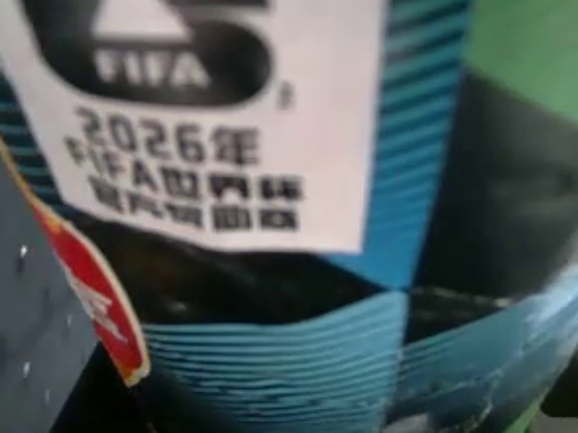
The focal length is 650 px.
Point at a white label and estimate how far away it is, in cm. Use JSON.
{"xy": [183, 36], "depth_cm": 3.7}
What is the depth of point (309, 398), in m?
0.06
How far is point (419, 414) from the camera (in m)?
0.06
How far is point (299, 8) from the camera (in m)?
0.04
